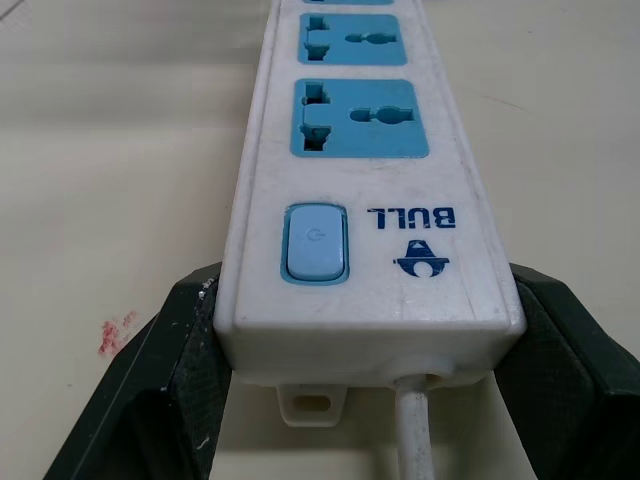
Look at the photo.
The scene depth at the point at (378, 254) is 7.7 cm.
In camera coordinates, the point at (206, 417) has a depth of 6.9 cm.
The distance separating the point at (206, 417) and the point at (378, 254) is roughly 4.3 cm.
The extra depth of the point at (412, 116) over the point at (532, 361) is 3.4 cm.
Out of the point at (302, 300) and the point at (243, 175), closest to the camera is the point at (302, 300).
The straight-line distance between the point at (329, 136) and the point at (302, 300) is 4.6 cm.
The 3D distance between the point at (243, 175) and the point at (532, 361) comes to 7.0 cm.
Looking through the camera, the point at (329, 136) is about 9.8 cm away.
